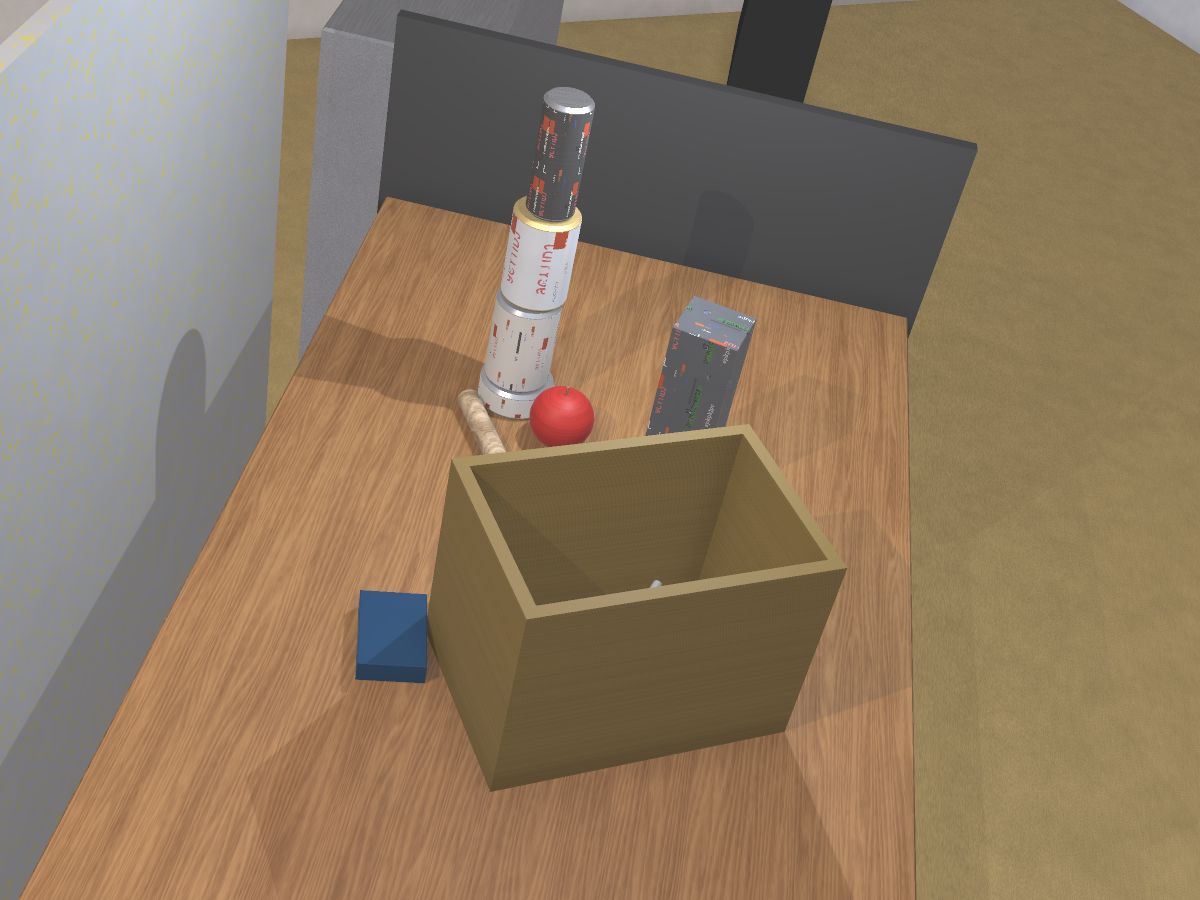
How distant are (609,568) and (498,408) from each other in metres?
0.320

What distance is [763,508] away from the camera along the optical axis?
1.469 m

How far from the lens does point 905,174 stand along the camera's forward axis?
1994 millimetres

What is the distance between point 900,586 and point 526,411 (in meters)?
0.462

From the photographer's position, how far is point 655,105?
1.986 m

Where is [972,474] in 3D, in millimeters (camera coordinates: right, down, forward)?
(706, 46, 2971)

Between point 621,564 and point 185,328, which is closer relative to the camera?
point 621,564

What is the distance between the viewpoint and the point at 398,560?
62.64 inches

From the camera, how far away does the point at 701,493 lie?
5.001 ft

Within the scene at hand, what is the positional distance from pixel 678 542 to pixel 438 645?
10.23 inches

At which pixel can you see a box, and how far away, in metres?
[391,637], 1.477 metres

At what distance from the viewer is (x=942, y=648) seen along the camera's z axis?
258.8 centimetres

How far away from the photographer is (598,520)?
1494 millimetres

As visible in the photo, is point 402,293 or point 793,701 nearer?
point 793,701

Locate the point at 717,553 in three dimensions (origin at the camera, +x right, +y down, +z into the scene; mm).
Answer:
(117, 103, 1567)

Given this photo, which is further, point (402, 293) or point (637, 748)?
point (402, 293)

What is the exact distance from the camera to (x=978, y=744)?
243.6cm

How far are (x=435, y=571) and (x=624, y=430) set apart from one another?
0.419 m
